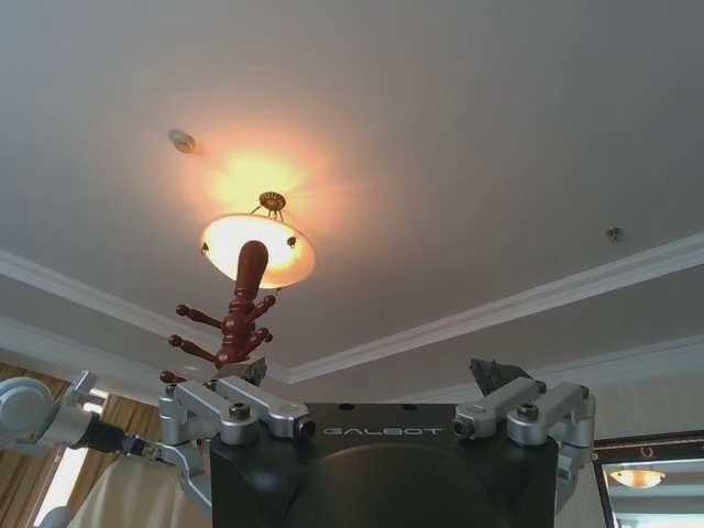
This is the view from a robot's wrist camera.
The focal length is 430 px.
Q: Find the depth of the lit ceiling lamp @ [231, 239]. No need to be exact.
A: Roughly 199 centimeters
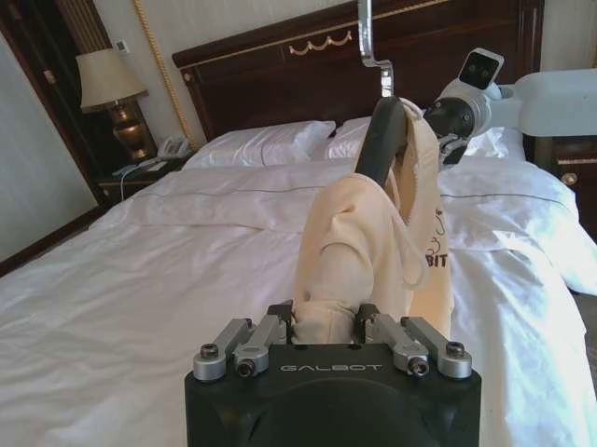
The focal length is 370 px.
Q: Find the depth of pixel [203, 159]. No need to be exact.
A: Roughly 205 centimeters
